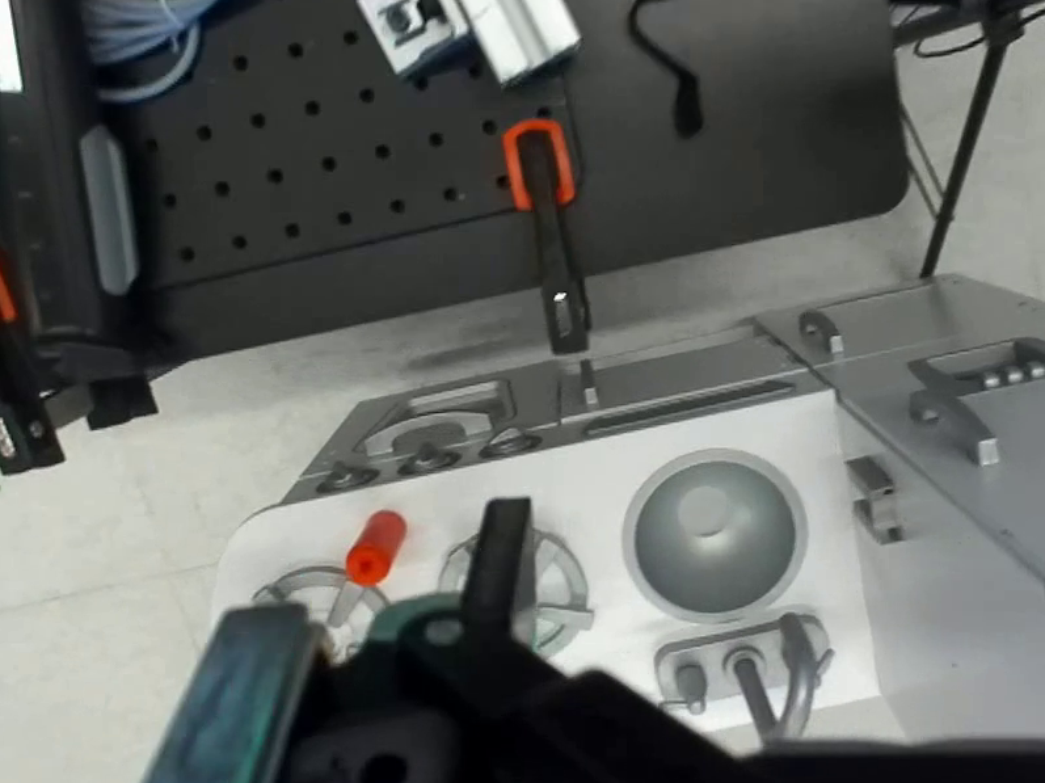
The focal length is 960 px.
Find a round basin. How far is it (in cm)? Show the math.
Location: (716, 567)
Opposite edges: (624, 536), (804, 536)
Size in pixels = 804 - 624 = 180 px
Physical size ≈ 15.8 cm
Distance = focal length × physical size / size in pixels = 960 × 15.8 / 180 = 84.3 cm
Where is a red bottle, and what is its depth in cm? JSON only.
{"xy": [376, 544], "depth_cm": 76.2}
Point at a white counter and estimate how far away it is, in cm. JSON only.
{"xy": [581, 487], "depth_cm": 84.0}
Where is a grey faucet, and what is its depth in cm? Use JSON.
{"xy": [751, 690], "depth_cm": 84.9}
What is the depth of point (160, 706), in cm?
140.0
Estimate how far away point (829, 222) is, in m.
0.47
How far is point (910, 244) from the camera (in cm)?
121.0
